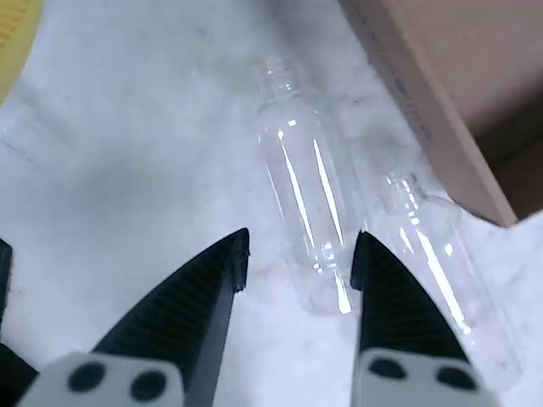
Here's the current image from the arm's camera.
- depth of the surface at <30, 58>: 181mm.
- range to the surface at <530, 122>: 188mm.
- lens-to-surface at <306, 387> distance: 224mm.
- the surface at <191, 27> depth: 178mm.
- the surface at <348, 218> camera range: 202mm.
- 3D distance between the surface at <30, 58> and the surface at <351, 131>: 157mm.
